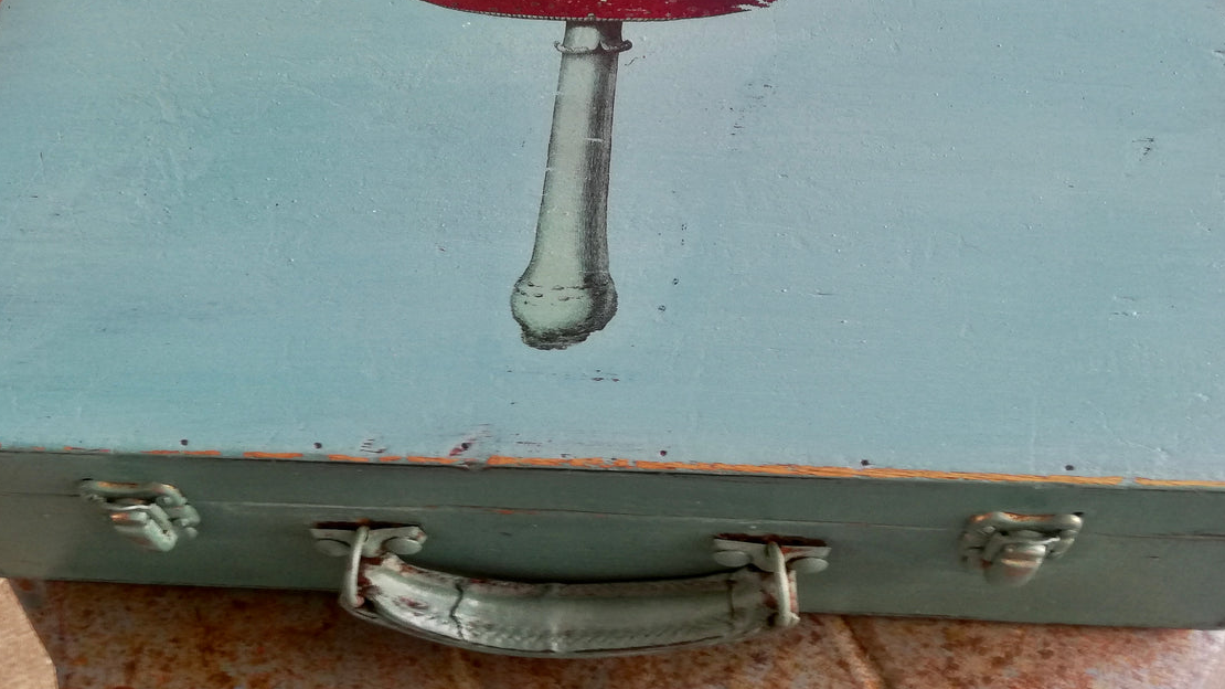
Q: In this picture, how far from the camera is the vintage wooden suitcase? I need it in meters.
A: ~0.39 metres
Q: How far is the metal latch at (1016, 543) located from the vintage wooden suitcase at (635, 295)? I need it in meters.
A: ~0.12 metres
Q: The stitched handle grip: more than 0.2 metres from the lens or not?
A: yep
Q: Estimate the camera's range to the metal latch at (1016, 543). I need it in meters.
A: ~0.37 metres
